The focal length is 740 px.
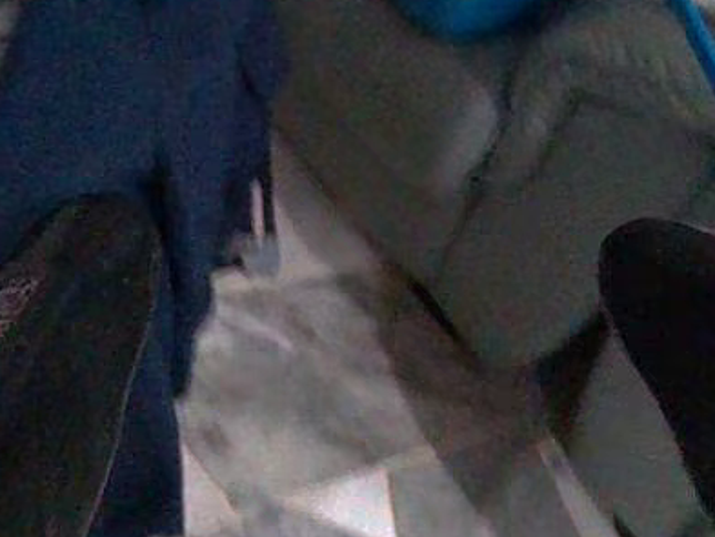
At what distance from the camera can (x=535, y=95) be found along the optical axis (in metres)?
0.784

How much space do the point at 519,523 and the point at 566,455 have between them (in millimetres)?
123

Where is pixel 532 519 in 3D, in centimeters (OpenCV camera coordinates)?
(21.5, 30.7, 94.8)

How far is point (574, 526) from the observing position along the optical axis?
3.131 ft

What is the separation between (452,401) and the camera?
1038 millimetres

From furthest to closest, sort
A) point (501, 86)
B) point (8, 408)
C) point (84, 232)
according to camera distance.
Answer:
point (501, 86), point (84, 232), point (8, 408)

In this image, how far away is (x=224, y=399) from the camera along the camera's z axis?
0.964 metres

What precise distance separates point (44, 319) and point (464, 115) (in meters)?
0.802

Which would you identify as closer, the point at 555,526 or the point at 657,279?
the point at 657,279

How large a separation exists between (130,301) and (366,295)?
41.04 inches

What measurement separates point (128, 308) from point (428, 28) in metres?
0.792

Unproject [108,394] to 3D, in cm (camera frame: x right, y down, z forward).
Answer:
(-2.7, 1.4, 8.3)

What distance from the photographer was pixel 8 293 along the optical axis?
0.070 meters

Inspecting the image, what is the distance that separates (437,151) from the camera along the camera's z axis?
87.2cm

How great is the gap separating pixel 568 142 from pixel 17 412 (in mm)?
794

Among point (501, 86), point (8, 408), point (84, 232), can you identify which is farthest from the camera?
point (501, 86)

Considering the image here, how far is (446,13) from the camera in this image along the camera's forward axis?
0.799 meters

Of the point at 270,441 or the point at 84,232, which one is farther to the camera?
the point at 270,441

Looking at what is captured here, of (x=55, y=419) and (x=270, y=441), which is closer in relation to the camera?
(x=55, y=419)

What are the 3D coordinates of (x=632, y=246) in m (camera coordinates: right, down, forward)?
(0.035, -0.003, 0.095)

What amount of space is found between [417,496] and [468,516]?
0.065m

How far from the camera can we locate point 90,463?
0.079 meters

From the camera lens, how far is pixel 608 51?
2.328 ft
